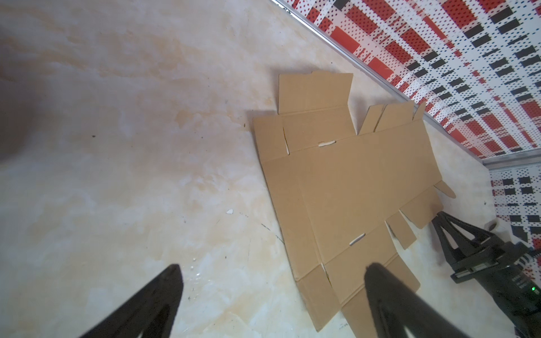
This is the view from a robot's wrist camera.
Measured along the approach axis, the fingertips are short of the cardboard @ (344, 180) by 20 centimetres.
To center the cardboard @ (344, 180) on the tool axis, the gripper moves 12 centimetres to the right and 7 centimetres down.
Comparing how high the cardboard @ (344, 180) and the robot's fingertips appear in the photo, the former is higher.
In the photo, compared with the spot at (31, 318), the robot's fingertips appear higher.
